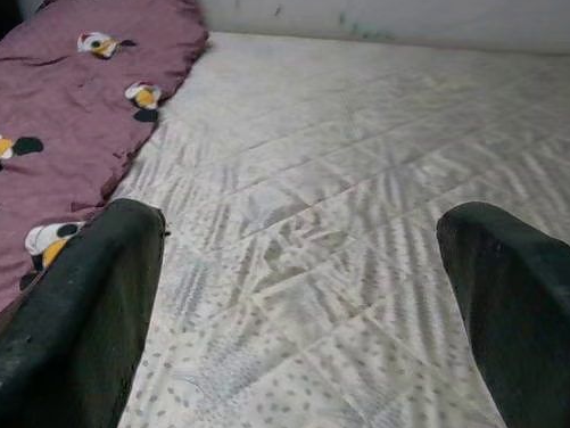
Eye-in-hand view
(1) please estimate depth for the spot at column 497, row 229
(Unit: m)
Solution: The depth of the spot at column 497, row 229 is 0.086m.
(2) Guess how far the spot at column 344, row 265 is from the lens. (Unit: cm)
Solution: Relative to the camera, the spot at column 344, row 265 sits at a depth of 63.0cm.
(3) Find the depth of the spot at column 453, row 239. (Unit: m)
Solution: From the viewpoint of this photo, the spot at column 453, row 239 is 0.102m away.
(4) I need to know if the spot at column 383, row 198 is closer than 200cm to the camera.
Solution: yep
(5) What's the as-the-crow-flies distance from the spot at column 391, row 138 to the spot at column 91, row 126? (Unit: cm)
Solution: Measured in 3D, the distance from the spot at column 391, row 138 to the spot at column 91, row 126 is 57.1cm.
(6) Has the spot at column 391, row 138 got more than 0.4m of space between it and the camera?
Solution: yep
